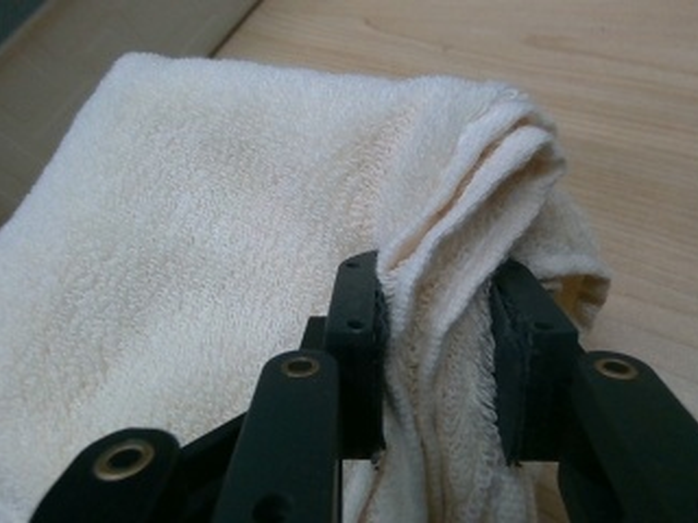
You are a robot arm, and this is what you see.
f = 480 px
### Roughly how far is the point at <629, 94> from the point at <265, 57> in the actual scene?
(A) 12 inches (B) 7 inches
(B)

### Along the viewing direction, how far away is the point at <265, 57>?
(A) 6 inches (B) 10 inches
(B)

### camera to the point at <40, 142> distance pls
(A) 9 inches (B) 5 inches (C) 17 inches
(A)

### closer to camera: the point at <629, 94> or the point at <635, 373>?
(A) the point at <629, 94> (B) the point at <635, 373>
(B)

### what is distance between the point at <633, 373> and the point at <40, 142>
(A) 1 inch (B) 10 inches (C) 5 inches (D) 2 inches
(B)

